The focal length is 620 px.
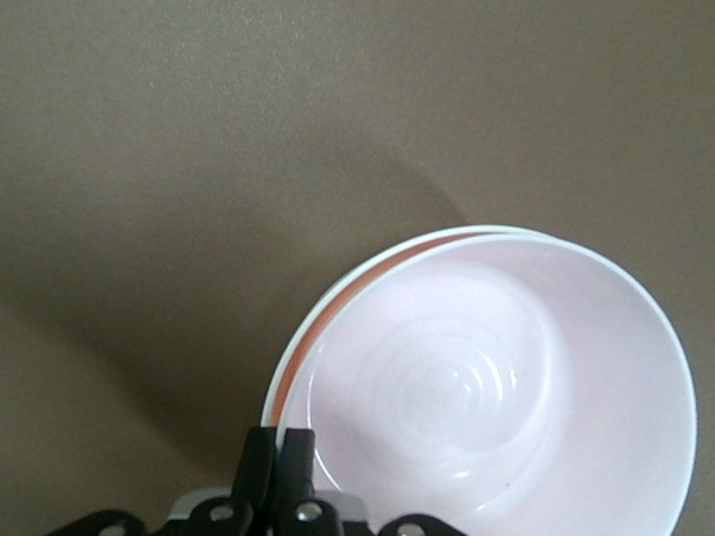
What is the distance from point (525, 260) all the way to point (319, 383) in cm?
7.2

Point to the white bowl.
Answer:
(317, 332)

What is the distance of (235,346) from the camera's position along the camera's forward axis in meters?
0.20

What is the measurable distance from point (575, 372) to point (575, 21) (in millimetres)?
113

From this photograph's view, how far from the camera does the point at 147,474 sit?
0.662 ft

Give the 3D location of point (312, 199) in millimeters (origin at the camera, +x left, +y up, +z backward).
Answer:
(14, 22, -196)

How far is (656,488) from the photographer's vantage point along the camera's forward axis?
0.17 m

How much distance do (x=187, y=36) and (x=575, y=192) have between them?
0.14 meters

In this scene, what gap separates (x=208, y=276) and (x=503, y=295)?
92 millimetres

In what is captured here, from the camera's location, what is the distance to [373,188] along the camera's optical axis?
200 mm

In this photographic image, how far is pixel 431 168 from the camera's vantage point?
203 mm

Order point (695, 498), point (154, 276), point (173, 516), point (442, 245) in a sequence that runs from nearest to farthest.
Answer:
1. point (173, 516)
2. point (442, 245)
3. point (154, 276)
4. point (695, 498)

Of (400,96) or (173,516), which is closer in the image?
(173,516)

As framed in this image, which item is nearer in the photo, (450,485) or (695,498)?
(450,485)

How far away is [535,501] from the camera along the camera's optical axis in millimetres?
199

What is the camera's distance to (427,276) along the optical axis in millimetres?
191

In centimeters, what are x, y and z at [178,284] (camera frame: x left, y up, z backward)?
(5.6, -0.5, -19.3)

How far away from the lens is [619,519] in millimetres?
181
